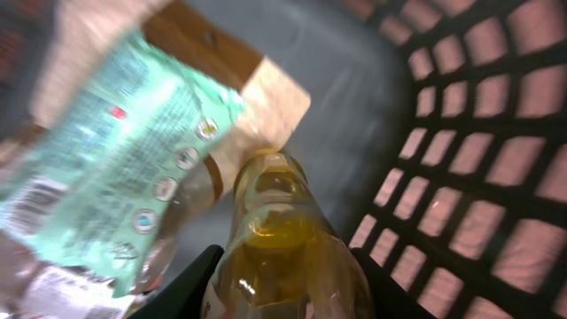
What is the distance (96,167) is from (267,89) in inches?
4.24

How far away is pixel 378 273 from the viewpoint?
7.4 cm

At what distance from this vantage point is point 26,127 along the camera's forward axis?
0.506 ft

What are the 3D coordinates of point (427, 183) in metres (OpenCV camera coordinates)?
(0.083, 0.014, 0.166)

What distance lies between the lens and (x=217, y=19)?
18.7cm

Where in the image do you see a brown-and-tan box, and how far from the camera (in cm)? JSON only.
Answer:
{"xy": [257, 89], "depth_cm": 18.5}

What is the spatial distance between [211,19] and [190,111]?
0.07 meters

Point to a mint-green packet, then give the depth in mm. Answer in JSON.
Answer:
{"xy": [115, 167], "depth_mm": 146}

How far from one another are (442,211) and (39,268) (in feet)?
0.70

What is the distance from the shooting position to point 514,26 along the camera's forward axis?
0.13 m

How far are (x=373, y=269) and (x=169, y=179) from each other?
11.4cm

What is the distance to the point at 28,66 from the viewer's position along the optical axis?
0.16 metres

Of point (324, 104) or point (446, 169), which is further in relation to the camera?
point (324, 104)

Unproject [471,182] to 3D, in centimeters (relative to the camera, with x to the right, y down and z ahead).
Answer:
(9.3, 1.1, 14.1)

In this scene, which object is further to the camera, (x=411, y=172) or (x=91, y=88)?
(x=411, y=172)

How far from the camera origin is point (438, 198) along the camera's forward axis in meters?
0.16

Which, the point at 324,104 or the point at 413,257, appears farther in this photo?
the point at 324,104

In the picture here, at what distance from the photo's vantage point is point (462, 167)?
0.15 meters

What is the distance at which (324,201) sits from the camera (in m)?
0.22
